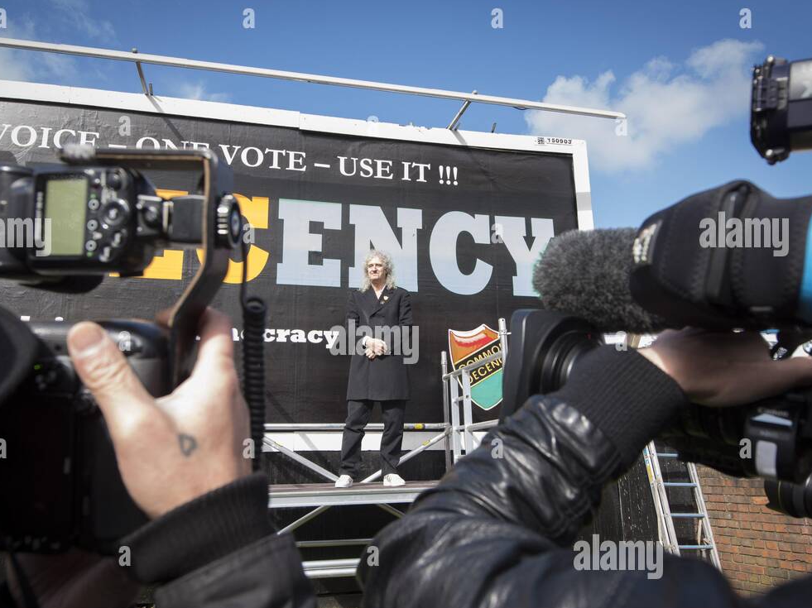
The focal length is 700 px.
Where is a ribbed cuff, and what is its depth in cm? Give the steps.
Pixel: (201, 531)
Edge pixels: (131, 567), (269, 496)
Apparent size = √((269 - 131)² + (567 - 496)²) = 155 px
Physical size ≈ 11.1 cm
Depth = focal length · physical size / apparent size = 700 · 11.1 / 155 = 50.1 cm
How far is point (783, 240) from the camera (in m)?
0.55
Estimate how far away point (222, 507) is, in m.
0.51
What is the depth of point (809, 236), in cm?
54.6
